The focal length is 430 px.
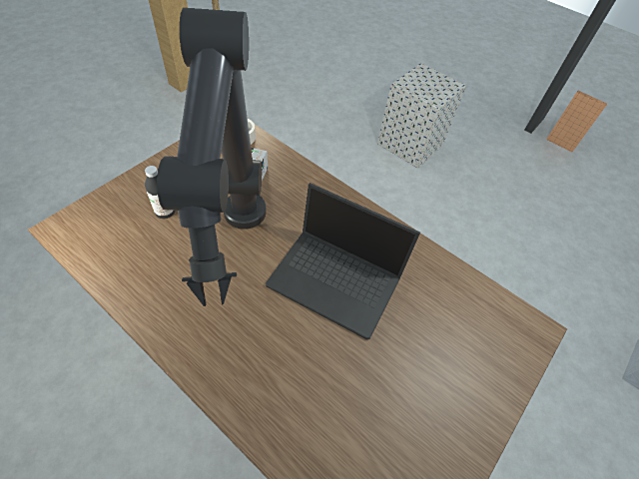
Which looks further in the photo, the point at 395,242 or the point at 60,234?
the point at 60,234

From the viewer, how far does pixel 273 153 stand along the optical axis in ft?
4.779

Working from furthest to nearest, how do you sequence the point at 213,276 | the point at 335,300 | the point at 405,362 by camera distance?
1. the point at 335,300
2. the point at 405,362
3. the point at 213,276

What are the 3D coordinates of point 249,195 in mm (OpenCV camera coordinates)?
(-195, -123, 1184)

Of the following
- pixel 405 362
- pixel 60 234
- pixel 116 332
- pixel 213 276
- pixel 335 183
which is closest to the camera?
pixel 213 276

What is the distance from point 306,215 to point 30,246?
1772 millimetres

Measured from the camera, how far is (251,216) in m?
1.245

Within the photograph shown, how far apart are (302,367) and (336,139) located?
2.085m

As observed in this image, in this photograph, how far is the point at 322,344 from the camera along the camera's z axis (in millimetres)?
1065

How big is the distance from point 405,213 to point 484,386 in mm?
1577

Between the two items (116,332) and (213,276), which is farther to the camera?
(116,332)

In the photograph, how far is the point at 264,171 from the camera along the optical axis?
137.5 cm

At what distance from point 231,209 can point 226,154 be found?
26.5 centimetres

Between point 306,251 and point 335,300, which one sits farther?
point 306,251

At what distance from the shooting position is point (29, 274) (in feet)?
6.917

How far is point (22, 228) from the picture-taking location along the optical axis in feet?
7.439

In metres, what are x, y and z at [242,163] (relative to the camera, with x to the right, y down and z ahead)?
(-0.190, -0.188, 1.050)

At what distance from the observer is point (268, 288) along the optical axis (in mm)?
1147

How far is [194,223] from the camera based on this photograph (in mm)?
750

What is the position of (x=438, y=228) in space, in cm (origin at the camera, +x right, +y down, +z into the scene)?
(69.0, -6.6, 247.0)

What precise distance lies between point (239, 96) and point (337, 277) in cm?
54.4

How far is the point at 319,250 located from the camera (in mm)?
1216

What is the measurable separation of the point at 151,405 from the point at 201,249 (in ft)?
4.307
